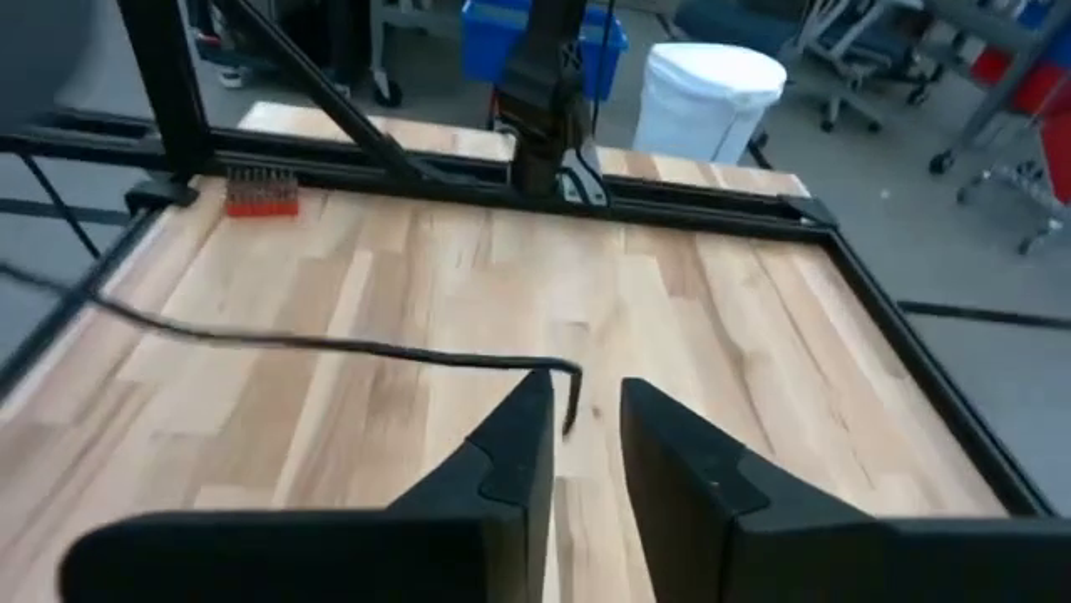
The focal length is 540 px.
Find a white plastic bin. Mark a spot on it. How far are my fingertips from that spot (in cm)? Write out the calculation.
Where the fingertips would meet: pixel (590, 396), depth: about 10.9 cm
White plastic bin: pixel (712, 82), depth: about 154.3 cm
Forward = object depth - fingertip depth = 154.3 - 10.9 = 143.4 cm
Right of the fingertips: about 48.8 cm
Down from the fingertips: about -65.3 cm
Distance = sqrt(forward^2 + right^2 + down^2) = sqrt(143.4^2 + 48.8^2 + (-65.3)^2) = 165.0 cm
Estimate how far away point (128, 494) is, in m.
0.320
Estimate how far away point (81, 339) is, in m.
0.393
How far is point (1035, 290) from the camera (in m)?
2.200
